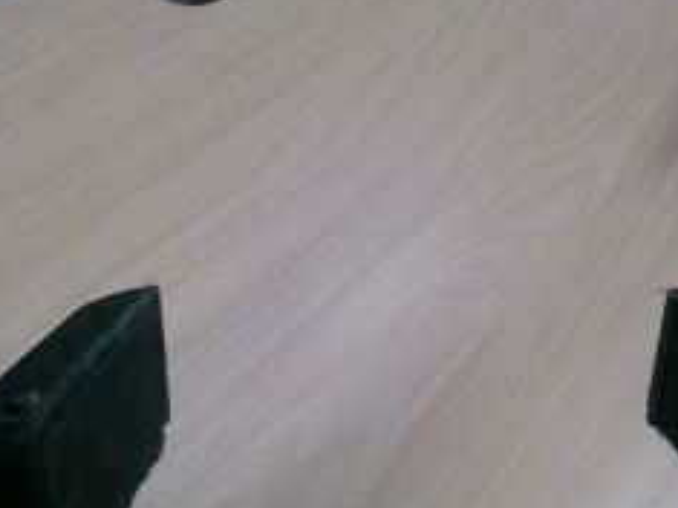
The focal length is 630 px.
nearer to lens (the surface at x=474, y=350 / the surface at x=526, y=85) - the surface at x=474, y=350
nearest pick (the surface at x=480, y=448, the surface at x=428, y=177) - the surface at x=480, y=448
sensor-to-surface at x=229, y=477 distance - 23.6cm
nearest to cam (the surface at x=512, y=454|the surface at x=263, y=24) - the surface at x=512, y=454
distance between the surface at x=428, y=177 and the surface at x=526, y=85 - 10.0cm
